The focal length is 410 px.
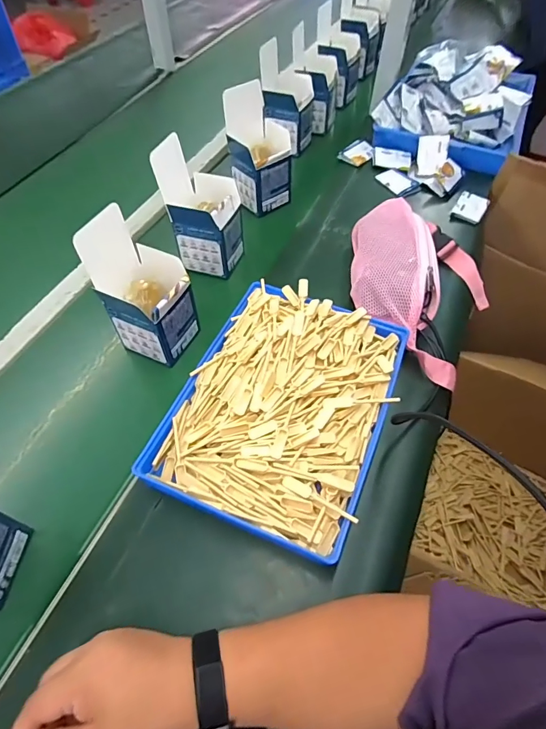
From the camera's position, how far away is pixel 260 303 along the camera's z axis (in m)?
0.58

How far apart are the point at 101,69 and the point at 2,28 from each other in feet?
4.38

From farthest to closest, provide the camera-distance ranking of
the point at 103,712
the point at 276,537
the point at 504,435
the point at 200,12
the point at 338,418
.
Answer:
1. the point at 200,12
2. the point at 504,435
3. the point at 338,418
4. the point at 276,537
5. the point at 103,712

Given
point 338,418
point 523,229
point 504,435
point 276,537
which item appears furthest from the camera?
point 504,435

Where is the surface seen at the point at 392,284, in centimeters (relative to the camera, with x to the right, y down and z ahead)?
(16.7, -11.1, 57.8)

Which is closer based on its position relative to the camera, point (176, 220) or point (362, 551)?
point (362, 551)

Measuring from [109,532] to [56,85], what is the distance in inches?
45.61

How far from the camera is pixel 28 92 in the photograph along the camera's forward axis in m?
1.02

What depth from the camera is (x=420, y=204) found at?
784 millimetres

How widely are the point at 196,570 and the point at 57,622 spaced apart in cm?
13.8

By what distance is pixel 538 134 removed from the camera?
6.589ft

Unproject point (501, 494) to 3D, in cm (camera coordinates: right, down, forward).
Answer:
(50.7, 28.8, 90.2)

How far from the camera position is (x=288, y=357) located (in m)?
0.52

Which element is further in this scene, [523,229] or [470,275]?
[523,229]

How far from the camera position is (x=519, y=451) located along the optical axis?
3.277ft

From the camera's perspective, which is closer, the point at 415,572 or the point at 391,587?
the point at 391,587

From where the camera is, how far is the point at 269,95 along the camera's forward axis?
0.83m

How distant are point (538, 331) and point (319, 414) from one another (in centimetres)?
86.6

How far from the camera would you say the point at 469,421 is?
3.454 ft

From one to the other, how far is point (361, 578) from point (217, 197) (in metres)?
0.56

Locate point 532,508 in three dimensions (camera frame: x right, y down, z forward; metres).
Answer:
(0.571, 0.318, 0.893)

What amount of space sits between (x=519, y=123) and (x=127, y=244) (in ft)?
2.81

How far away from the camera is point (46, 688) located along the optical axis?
0.29 metres
